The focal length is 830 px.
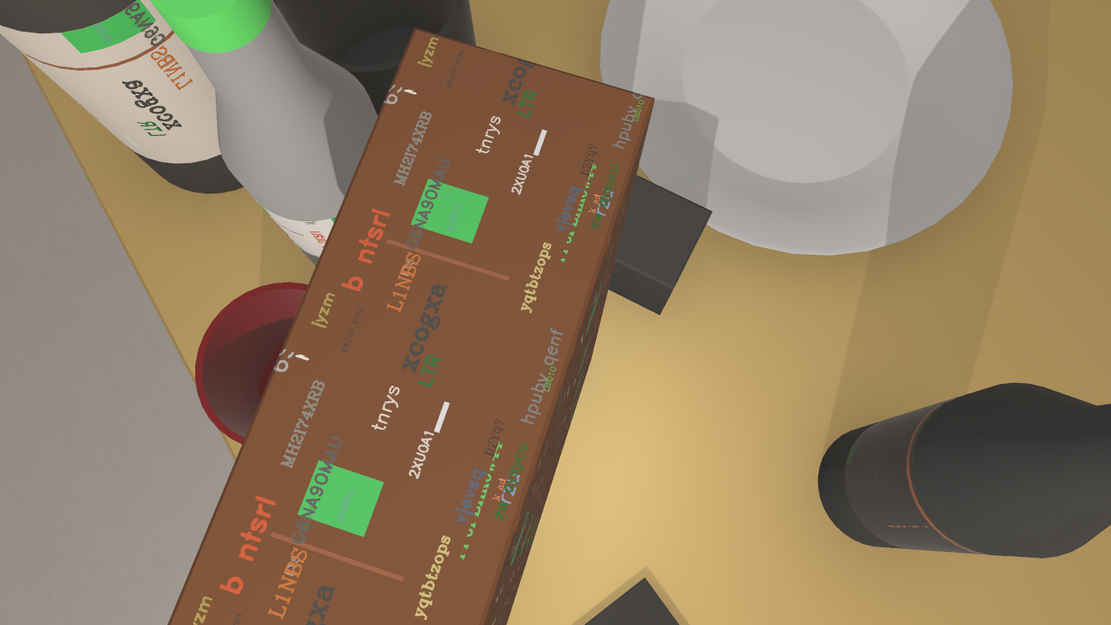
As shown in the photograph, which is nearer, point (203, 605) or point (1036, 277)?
point (203, 605)

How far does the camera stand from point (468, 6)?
15.51 inches

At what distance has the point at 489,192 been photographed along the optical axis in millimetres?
163

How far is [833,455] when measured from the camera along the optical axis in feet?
1.343

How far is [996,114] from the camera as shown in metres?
0.451

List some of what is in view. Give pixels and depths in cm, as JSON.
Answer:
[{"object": "block", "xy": [655, 244], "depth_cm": 39.9}]

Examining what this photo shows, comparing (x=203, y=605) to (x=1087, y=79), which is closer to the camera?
(x=203, y=605)

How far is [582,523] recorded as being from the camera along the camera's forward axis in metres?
0.418

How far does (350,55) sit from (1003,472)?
0.389m

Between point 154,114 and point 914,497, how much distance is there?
357mm

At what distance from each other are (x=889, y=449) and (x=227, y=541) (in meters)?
0.272

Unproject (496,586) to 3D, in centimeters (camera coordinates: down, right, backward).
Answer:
(4.8, -1.0, -14.6)

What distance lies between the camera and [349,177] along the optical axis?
1.032ft

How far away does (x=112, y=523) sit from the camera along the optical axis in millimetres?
1157

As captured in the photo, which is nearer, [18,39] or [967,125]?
[18,39]

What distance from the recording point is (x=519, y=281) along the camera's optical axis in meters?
0.158

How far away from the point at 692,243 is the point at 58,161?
1236mm

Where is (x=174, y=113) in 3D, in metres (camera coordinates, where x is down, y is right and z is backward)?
(-0.090, -0.173, -0.378)
